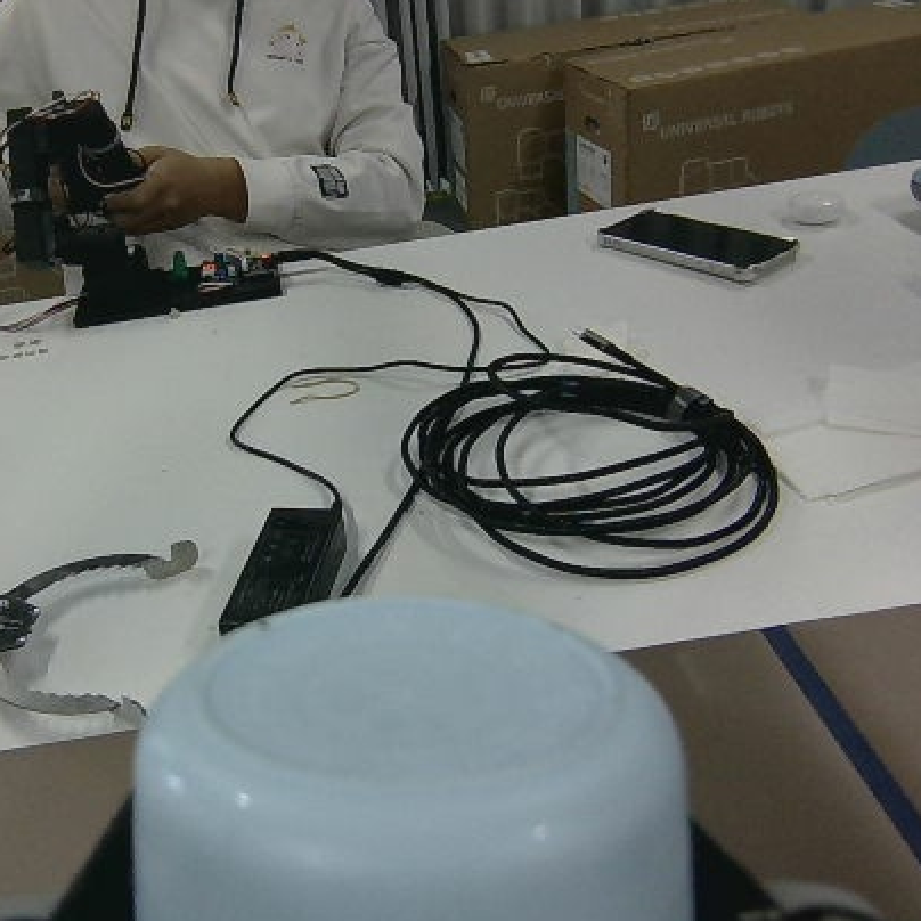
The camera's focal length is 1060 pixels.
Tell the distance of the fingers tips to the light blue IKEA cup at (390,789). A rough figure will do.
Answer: 3 in
